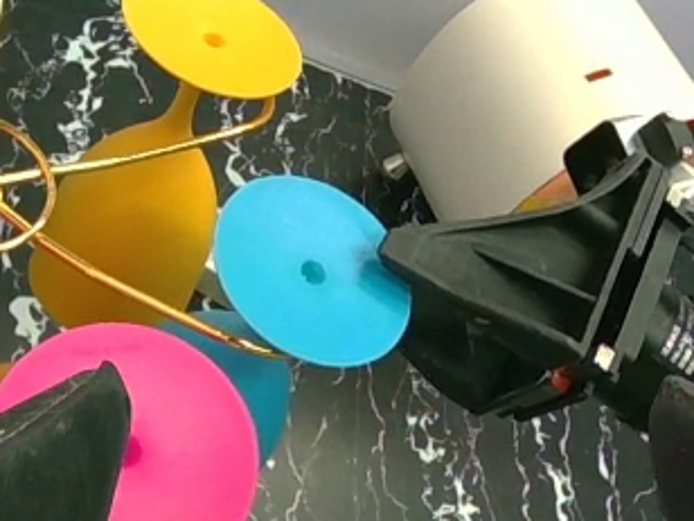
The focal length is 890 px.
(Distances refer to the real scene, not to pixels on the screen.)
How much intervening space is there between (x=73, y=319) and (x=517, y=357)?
8.40 inches

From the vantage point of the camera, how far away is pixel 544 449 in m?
0.755

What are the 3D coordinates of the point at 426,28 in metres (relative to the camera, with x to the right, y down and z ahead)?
(0.081, -0.232, 0.883)

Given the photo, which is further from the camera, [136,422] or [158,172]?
[158,172]

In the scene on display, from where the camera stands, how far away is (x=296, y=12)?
34.27 inches

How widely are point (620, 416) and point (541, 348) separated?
0.080 m

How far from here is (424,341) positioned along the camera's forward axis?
344 millimetres

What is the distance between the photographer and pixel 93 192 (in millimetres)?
395

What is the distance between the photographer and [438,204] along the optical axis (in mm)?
751

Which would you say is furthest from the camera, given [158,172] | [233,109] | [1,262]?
[233,109]

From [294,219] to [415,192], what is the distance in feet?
1.800

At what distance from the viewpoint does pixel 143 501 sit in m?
0.238

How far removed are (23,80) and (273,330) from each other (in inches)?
20.43

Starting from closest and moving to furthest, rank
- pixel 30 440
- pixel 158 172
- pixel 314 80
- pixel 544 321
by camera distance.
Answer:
pixel 30 440 → pixel 544 321 → pixel 158 172 → pixel 314 80

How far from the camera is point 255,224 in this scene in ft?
0.991

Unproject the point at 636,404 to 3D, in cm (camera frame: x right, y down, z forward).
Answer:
(11.8, 5.9, 35.4)

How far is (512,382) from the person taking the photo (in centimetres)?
34.4

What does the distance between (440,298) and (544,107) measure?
371 millimetres

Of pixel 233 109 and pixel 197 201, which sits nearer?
pixel 197 201

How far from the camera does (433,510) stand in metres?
0.676

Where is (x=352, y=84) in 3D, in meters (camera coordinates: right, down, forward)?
(0.006, -0.176, 0.889)

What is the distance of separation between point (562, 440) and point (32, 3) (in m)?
0.590

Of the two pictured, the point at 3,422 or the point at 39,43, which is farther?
the point at 39,43
